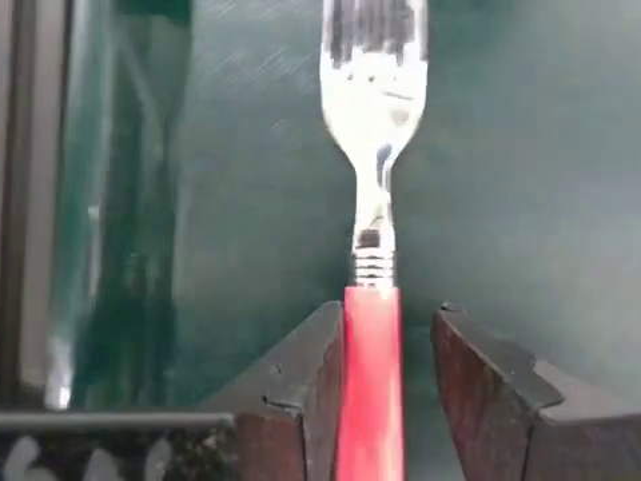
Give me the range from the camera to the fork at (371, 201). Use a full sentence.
Measured from the camera, the fork at (371, 201) is 4.4 in away.
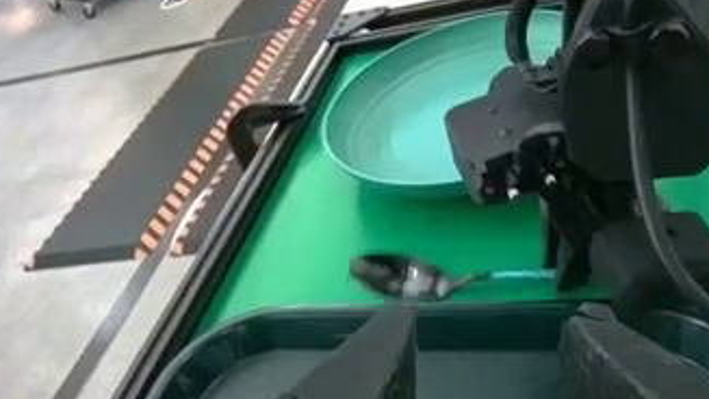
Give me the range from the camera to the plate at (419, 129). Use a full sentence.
Measured from the camera, the plate at (419, 129) is 23.6 in away.
